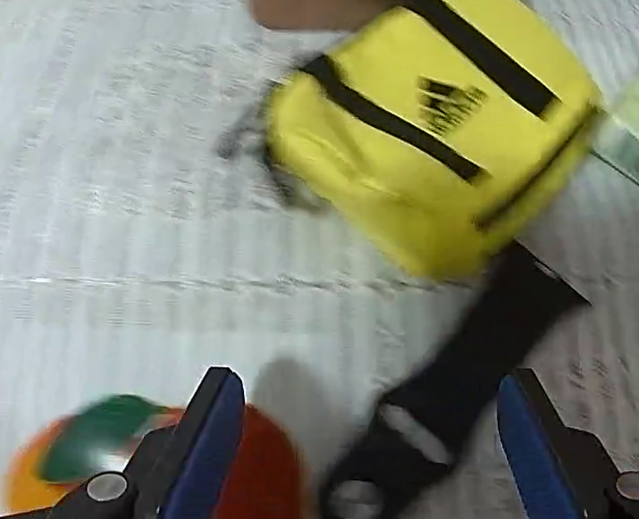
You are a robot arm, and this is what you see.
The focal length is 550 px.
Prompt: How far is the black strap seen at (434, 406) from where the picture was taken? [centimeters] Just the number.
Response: 13.5

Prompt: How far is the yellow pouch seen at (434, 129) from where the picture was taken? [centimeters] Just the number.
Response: 15.2

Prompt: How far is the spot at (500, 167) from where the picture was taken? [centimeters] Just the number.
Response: 14.4

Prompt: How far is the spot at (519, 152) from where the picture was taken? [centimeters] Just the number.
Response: 15.1

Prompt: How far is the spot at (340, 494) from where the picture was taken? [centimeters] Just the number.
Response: 12.6

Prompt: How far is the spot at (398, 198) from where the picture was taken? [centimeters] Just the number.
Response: 12.0

